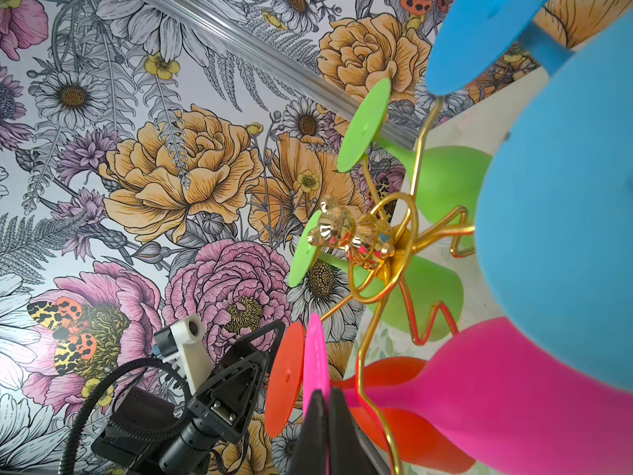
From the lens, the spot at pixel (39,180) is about 58.0cm away.
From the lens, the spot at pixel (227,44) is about 68.7cm away.
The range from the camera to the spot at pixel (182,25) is 66.5cm.
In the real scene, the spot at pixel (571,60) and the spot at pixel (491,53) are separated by 4.8cm, point to point.
